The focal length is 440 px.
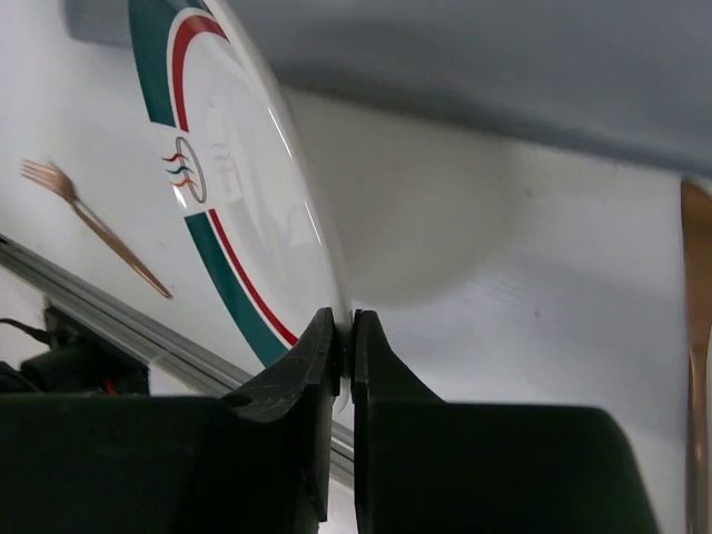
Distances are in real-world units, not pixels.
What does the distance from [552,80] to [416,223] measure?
0.095 m

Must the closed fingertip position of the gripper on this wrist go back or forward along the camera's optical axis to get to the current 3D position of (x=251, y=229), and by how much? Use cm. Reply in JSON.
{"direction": "forward", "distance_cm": 4.2}

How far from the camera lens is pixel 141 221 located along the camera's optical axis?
0.378 m

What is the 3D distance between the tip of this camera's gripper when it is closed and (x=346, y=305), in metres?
0.018

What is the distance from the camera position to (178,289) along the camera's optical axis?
378 millimetres

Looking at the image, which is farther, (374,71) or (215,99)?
(374,71)

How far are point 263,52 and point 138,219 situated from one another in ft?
0.682

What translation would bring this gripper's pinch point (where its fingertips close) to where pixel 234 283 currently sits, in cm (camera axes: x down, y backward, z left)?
(-0.9, -7.3, 6.1)

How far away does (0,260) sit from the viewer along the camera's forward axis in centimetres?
56.7

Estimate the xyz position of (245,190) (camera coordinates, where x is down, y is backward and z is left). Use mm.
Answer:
(-31, -183, 50)

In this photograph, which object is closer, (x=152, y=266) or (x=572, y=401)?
(x=572, y=401)

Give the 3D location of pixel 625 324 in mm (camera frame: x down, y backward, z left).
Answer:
(28, -201, -121)

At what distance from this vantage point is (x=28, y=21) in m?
0.382

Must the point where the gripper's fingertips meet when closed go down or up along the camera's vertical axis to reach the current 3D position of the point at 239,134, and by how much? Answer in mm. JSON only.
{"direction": "up", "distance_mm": 69}

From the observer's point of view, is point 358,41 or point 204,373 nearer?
point 358,41

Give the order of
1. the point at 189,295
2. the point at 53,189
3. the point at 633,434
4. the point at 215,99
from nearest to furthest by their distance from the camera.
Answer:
the point at 215,99, the point at 633,434, the point at 189,295, the point at 53,189

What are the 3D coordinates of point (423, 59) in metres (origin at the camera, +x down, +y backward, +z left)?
(-0.096, -0.205, -0.027)

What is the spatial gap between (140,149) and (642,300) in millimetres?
361

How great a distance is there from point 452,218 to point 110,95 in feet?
0.992

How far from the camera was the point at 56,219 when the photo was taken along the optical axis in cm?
45.9

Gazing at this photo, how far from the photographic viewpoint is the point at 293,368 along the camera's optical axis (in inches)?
3.65

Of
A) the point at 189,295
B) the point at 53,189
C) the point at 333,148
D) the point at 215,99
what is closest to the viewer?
the point at 215,99

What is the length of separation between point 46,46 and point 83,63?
56 mm

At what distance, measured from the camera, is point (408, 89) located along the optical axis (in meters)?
0.217

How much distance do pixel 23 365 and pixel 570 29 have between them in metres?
0.535

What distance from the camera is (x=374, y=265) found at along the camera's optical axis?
0.867ft

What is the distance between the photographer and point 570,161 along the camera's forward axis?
19.5 cm
